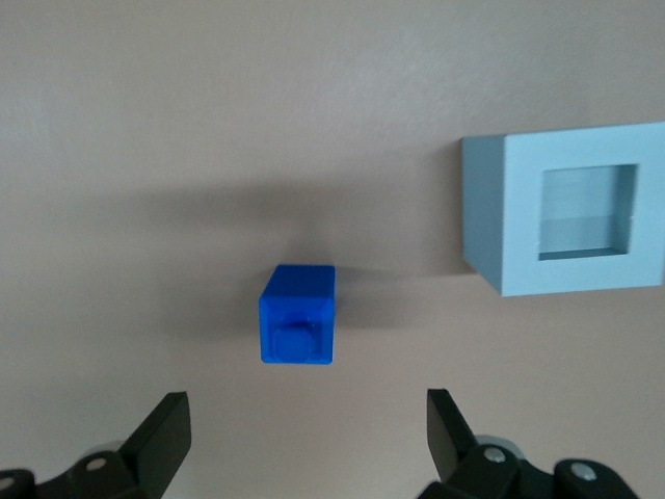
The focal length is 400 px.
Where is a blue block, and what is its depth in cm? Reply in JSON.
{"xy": [564, 205], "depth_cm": 22.5}
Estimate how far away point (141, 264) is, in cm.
30.9
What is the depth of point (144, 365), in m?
0.332
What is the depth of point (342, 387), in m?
0.335
